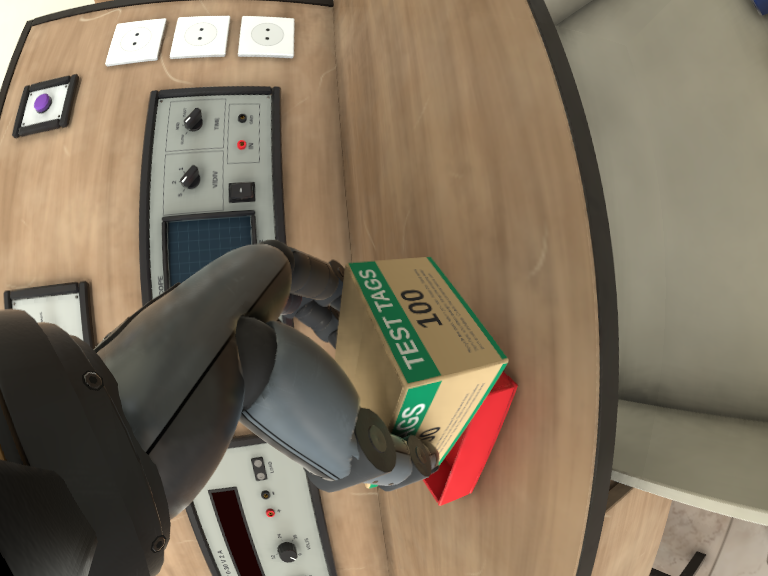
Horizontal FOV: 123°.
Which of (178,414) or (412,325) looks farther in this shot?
(412,325)

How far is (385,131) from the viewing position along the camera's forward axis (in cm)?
34.5

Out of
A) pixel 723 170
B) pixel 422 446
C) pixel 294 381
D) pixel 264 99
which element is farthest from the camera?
pixel 264 99

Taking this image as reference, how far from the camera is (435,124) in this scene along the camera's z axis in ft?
0.858

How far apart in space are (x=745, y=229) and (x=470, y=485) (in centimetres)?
30.8

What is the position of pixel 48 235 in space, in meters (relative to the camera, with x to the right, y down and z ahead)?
(-0.426, -0.067, 0.310)

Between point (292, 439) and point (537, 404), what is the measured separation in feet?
0.520

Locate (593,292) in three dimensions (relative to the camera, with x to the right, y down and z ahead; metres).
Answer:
(0.101, 0.002, 0.152)

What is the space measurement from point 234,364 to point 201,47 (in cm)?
52.8

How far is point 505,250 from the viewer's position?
0.209 m

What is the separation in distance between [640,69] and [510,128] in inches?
8.53

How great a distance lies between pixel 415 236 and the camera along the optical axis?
12.22 inches

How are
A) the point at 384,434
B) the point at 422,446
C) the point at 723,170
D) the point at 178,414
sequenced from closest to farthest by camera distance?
1. the point at 178,414
2. the point at 384,434
3. the point at 422,446
4. the point at 723,170

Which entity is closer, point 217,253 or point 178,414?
point 178,414

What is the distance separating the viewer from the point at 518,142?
0.186 m

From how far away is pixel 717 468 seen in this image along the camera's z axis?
142 mm

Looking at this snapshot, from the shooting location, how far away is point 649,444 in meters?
0.207

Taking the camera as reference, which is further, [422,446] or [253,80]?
[253,80]

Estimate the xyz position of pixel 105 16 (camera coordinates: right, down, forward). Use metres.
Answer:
(-0.438, -0.427, 0.323)

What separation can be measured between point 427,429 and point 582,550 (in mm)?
138

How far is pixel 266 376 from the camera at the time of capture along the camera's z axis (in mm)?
81

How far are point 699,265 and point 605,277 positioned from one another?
18.2 centimetres

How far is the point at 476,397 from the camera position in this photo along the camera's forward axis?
0.140 metres
